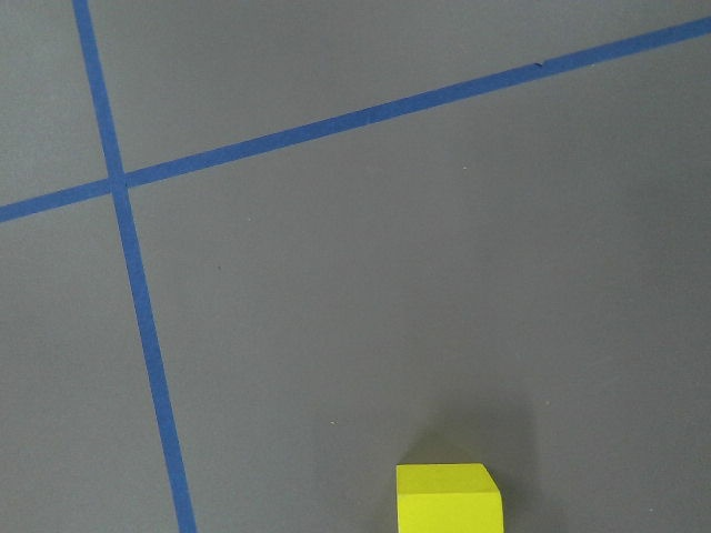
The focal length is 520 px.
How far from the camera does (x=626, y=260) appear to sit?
301 millimetres

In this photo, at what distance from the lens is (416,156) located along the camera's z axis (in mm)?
312

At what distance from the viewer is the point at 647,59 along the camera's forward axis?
1.038 feet

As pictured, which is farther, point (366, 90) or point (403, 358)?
point (366, 90)

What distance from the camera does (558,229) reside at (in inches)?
11.95

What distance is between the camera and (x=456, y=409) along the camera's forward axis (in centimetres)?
29.3

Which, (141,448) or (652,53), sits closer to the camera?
(141,448)

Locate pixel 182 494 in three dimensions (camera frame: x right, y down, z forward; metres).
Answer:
(-0.098, 0.128, 0.293)

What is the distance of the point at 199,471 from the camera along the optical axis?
0.963 ft

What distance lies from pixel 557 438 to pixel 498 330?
0.068 metres

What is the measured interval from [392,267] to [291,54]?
0.148m

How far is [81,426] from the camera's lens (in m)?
0.298

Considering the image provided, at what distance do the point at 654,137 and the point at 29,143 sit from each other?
1.263 feet

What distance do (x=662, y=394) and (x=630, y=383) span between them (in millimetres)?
19

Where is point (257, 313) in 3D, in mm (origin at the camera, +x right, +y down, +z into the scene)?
(-58, 27, 304)

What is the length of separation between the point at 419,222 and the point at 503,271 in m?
0.057

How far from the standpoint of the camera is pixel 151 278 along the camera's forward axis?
0.308 m

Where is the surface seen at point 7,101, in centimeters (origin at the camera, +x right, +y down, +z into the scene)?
(-22.2, -10.7, 32.6)

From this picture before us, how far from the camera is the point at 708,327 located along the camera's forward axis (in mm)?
295

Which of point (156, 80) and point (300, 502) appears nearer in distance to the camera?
point (300, 502)

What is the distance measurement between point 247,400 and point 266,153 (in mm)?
148
